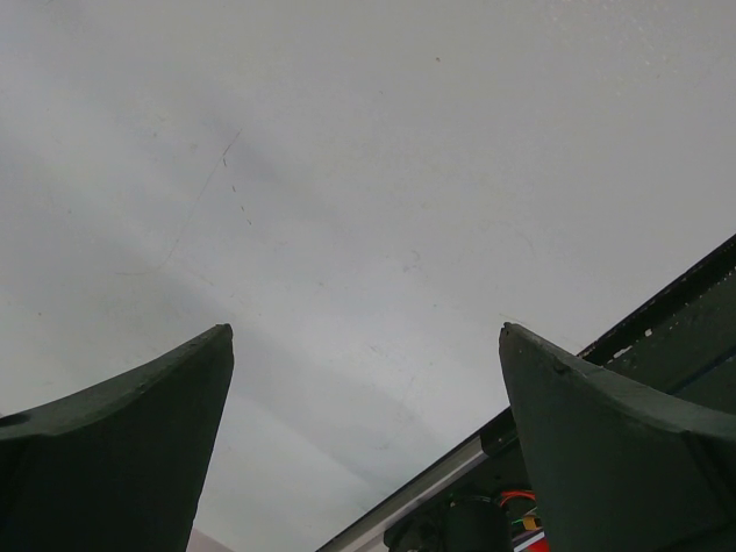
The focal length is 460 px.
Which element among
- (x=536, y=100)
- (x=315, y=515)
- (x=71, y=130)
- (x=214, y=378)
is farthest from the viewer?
(x=315, y=515)

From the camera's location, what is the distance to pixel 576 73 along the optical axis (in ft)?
0.918

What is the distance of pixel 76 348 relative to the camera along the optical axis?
41.6 cm

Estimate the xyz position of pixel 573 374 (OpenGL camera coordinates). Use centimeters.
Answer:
(4.5, -2.1, -9.6)

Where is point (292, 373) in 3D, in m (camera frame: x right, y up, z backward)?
(-0.067, -0.087, -0.402)

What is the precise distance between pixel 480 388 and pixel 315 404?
14.9 cm

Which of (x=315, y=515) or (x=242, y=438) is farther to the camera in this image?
(x=315, y=515)

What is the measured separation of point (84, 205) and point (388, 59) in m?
0.260

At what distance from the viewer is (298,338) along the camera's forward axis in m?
0.386

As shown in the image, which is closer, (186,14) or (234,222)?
(186,14)

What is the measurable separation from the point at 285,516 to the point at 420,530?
0.145 metres

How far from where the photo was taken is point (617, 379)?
0.091 metres

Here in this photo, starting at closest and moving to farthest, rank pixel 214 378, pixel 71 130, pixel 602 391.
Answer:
pixel 602 391 < pixel 214 378 < pixel 71 130

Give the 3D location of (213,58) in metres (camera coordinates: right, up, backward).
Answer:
(-0.103, 0.145, -0.300)

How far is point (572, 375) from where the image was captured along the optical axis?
0.096m

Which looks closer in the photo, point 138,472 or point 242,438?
point 138,472

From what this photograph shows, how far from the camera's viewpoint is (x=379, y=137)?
0.310m

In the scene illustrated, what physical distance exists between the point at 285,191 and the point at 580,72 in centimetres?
21.2

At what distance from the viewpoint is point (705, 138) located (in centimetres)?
28.8

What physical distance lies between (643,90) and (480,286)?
0.547ft

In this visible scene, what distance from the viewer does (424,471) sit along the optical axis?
43.7 cm

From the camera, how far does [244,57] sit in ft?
0.975

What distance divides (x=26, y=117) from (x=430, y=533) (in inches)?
20.23
